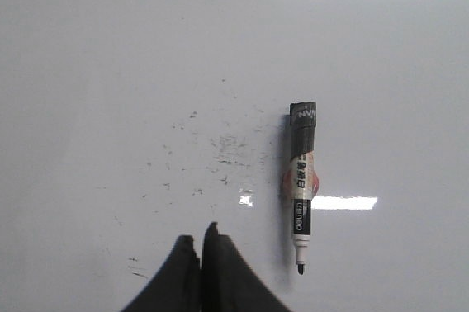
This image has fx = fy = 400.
Query: Camera distance of the marker seen at 302,113?
Result: It's roughly 32.8 centimeters from the lens.
Query: What's the actual width across the marker seen at 302,113?
Result: Something like 1.6 centimeters.
Query: Give an estimate of the overall length of the marker seen at 302,113.
Result: That's around 13.6 centimeters.
